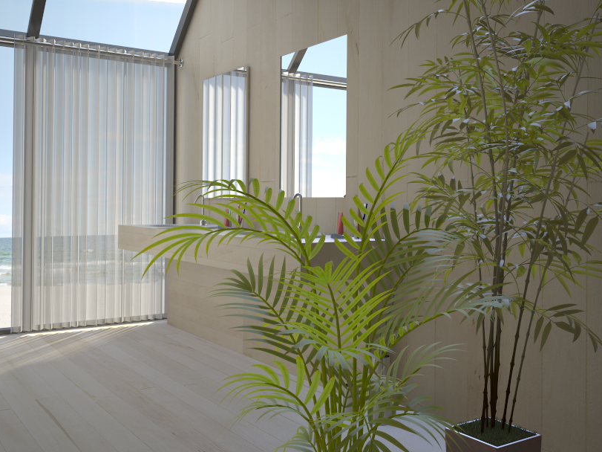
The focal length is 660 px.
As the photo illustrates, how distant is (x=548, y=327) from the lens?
1875 mm

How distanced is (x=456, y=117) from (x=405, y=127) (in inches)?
48.3

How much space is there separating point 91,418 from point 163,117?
2.79 m

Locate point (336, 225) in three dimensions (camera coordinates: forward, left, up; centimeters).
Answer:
(341, -18, 0)

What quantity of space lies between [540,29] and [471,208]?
1.22 meters

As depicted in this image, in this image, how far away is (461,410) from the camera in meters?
2.84

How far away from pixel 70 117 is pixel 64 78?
0.91ft

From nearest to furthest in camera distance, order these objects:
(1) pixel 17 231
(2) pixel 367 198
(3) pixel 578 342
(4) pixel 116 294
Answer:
(2) pixel 367 198, (3) pixel 578 342, (1) pixel 17 231, (4) pixel 116 294

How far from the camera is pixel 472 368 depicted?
2.79m

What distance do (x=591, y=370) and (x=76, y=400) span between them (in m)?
2.26

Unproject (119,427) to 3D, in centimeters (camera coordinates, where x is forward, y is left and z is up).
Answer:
(279, 76, -85)

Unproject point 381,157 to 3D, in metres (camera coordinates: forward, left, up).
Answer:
(3.24, -0.40, 0.34)

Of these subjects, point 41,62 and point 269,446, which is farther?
point 41,62

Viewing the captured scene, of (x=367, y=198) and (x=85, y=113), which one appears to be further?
(x=85, y=113)

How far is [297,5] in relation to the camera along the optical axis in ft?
12.6

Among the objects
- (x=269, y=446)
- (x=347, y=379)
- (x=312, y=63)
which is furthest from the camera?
(x=312, y=63)

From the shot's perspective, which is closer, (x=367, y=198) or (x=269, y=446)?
(x=367, y=198)

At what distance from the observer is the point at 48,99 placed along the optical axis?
4.66 metres

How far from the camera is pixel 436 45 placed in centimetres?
292

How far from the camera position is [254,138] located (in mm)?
4249

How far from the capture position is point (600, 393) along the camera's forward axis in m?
2.32

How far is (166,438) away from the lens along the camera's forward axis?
2666 mm

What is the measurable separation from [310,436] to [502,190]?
3.07 feet
